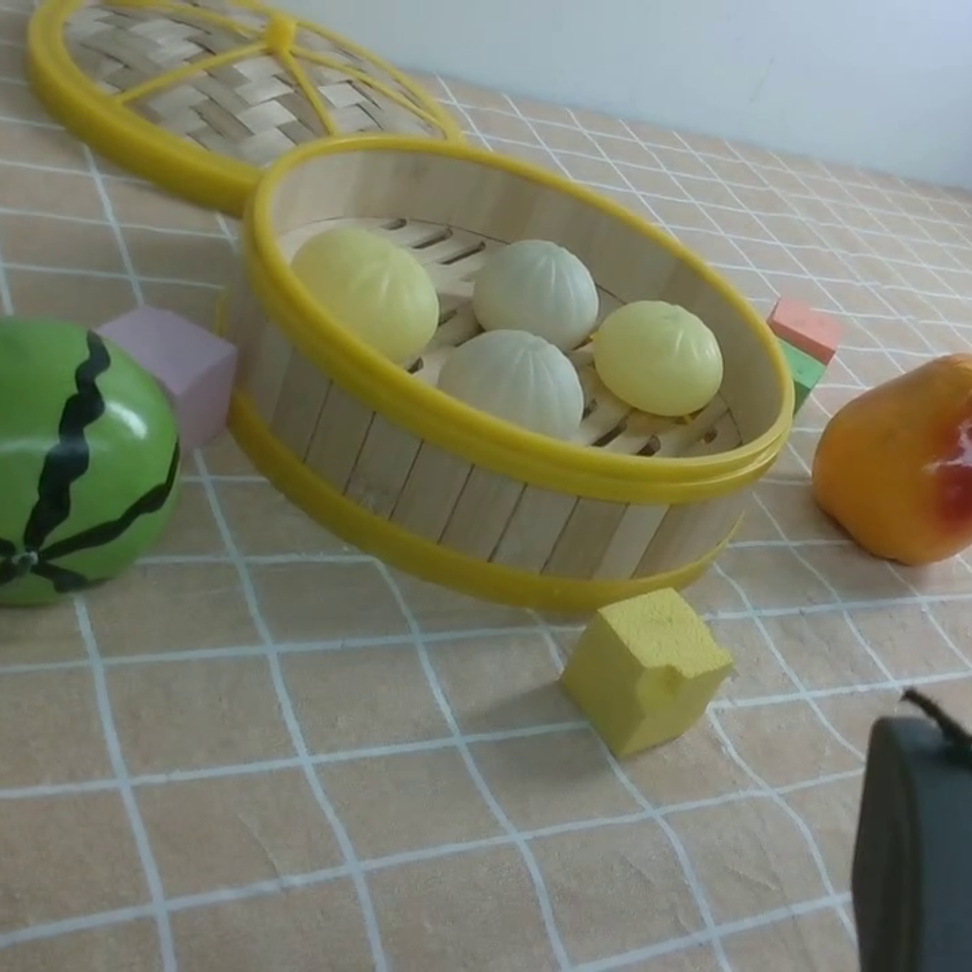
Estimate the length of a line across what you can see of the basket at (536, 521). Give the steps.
Actual span ≈ 19.1 cm
Edge pixels: (244, 267), (748, 493)
Apparent span = √((748 − 244)² + (493 − 267)²) = 552 px
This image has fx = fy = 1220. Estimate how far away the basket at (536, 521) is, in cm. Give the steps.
Depth = focal length × actual span / apparent span = 1220 × 19.1 / 552 = 42.2 cm
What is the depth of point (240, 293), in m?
0.419
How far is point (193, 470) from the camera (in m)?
0.406
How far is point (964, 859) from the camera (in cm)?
9.0
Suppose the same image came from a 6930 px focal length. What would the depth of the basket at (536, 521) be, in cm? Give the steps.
Depth = focal length × actual span / apparent span = 6930 × 19.1 / 552 = 239.8 cm
